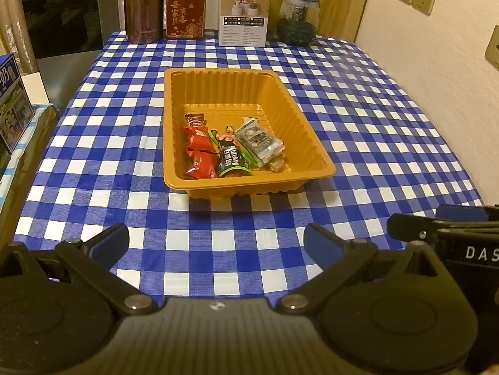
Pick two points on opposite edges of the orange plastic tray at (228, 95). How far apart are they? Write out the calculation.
Actual span ≈ 21.5 cm
Edge pixels: (163, 133), (315, 133)
Apparent span = 315 - 163 = 152 px
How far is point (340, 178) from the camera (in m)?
0.392
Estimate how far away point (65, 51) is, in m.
0.831
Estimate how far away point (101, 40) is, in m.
0.828
